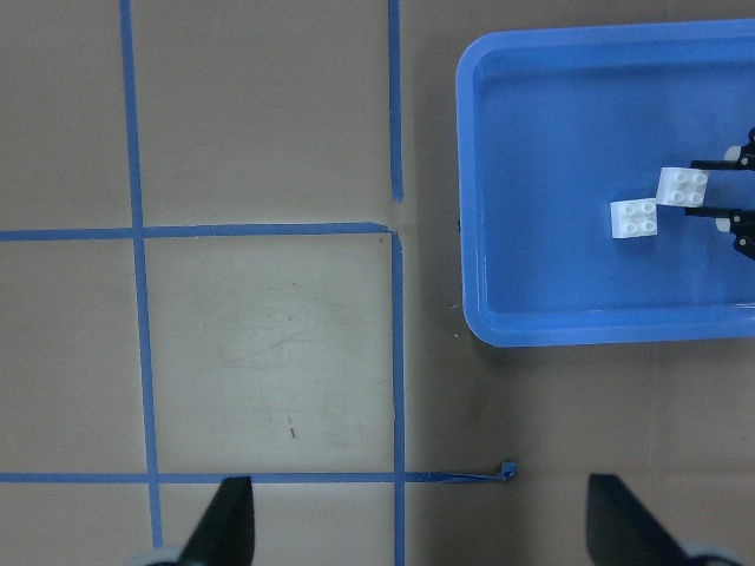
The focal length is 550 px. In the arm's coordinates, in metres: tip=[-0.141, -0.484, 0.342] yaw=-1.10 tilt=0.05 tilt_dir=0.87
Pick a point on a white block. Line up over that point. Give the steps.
White block: at (632, 217)
Where the gripper would land: (404, 322)
Error right in the image ~ 0.198 m
Error up in the image ~ 0.091 m
Image right, in the arm's axes = (cos(yaw), sin(yaw)) = (cos(-1.10), sin(-1.10)) = (0.454, -0.891)
Image up, in the arm's axes = (-sin(yaw), cos(yaw)) = (0.891, 0.454)
Move = error right * image right + error up * image up = 0.198 * (0.454, -0.891) + 0.091 * (0.891, 0.454) = (0.171, -0.135) m
Target = tip + move = (-0.141, -0.484) + (0.171, -0.135) = (0.030, -0.619) m
Length of the move = sqrt(0.171**2 + (-0.135)**2) = 0.218 m
Lined up already (within 0.02 m)? 0.218 >= 0.02, so no
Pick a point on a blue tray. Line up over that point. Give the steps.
Blue tray: at (572, 117)
Where the gripper would land: (404, 322)
Error right in the image ~ 0.152 m
Error up in the image ~ 0.181 m
Image right, in the arm's axes = (cos(yaw), sin(yaw)) = (cos(-1.10), sin(-1.10)) = (0.454, -0.891)
Image up, in the arm's axes = (-sin(yaw), cos(yaw)) = (0.891, 0.454)
Move = error right * image right + error up * image up = 0.152 * (0.454, -0.891) + 0.181 * (0.891, 0.454) = (0.230, -0.053) m
Target = tip + move = (-0.141, -0.484) + (0.230, -0.053) = (0.089, -0.537) m
Length of the move = sqrt(0.230**2 + (-0.053)**2) = 0.236 m
Lined up already (within 0.02 m)? 0.236 >= 0.02, so no
